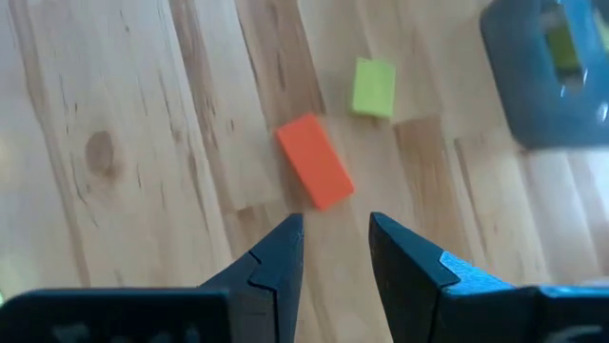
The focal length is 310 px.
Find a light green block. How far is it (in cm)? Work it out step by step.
Position in the image: (375, 71)
Opposite edges: (371, 114), (377, 60)
Size in the image = sqrt((377 - 371)^2 + (114 - 60)^2) = 54 px
Real size ≈ 3.8 cm
Depth = focal length * real size / size in the image = 310 * 3.8 / 54 = 21.8 cm
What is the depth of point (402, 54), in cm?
22.8
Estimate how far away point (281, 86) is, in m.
0.21
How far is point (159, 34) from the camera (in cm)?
20.6
